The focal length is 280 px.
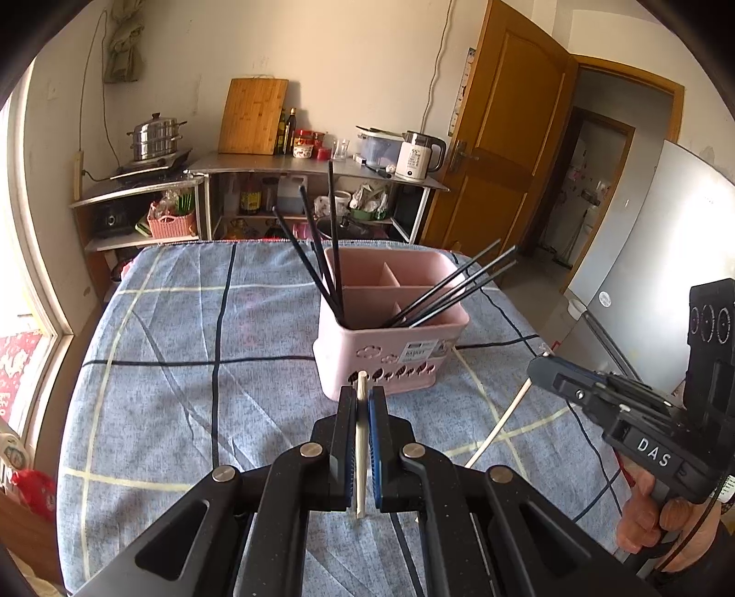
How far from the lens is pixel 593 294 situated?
2095 mm

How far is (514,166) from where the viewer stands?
1.320m

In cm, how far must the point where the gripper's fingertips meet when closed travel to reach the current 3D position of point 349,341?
12.5

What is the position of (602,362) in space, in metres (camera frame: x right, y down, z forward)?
(0.858, 0.145, 0.739)

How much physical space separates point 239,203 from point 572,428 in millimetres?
1608

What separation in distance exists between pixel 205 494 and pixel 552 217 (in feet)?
12.502

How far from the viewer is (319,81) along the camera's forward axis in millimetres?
1080

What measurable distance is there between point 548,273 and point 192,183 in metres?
3.415

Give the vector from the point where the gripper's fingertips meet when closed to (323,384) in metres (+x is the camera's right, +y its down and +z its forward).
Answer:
(-0.047, 0.038, 0.190)

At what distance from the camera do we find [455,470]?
69 mm

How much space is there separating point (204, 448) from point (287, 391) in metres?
0.116

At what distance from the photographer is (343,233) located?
1353mm

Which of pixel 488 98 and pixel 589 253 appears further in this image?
pixel 589 253

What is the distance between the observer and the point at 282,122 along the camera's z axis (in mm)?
1166

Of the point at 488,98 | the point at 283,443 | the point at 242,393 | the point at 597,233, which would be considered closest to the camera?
the point at 283,443

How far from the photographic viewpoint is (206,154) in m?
1.117

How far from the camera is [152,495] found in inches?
6.83

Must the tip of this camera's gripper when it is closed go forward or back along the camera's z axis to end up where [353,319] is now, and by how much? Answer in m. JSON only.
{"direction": "forward", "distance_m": 0.162}

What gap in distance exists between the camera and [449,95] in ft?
4.128

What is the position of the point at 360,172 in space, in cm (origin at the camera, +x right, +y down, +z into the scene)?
(-1.6, -67.8, 116.2)

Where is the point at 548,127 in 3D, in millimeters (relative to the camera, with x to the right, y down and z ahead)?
(1128, -1190, 1143)

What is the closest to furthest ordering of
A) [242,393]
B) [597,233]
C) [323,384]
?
[242,393] < [323,384] < [597,233]

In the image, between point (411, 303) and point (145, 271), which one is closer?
point (411, 303)

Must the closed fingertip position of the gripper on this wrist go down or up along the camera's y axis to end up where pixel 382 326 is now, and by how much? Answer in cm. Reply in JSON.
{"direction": "up", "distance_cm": 3.0}

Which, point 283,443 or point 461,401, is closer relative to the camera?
point 283,443

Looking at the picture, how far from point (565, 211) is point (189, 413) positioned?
13.105ft

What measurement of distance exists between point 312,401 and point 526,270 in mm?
2991
